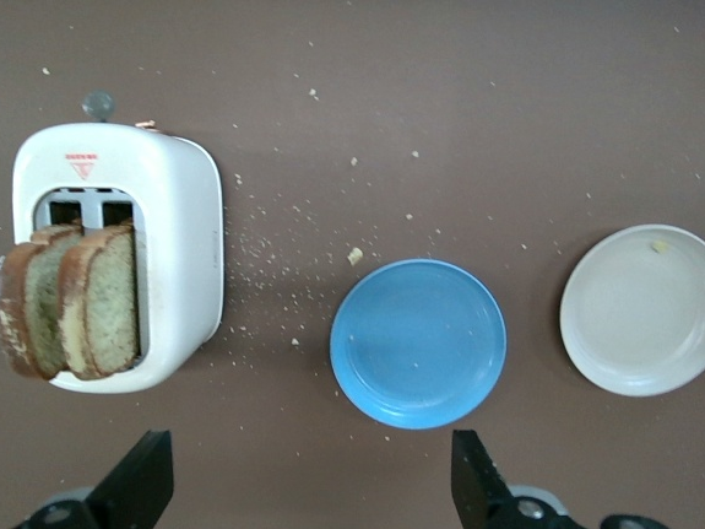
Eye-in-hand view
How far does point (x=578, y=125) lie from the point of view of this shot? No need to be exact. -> 21in.
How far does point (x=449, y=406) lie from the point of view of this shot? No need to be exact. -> 22in.
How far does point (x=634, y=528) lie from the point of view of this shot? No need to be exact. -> 4in.
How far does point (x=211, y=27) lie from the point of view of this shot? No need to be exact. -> 20in.
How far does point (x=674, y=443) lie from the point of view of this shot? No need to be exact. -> 23in.
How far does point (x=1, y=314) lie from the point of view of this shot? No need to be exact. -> 12in.
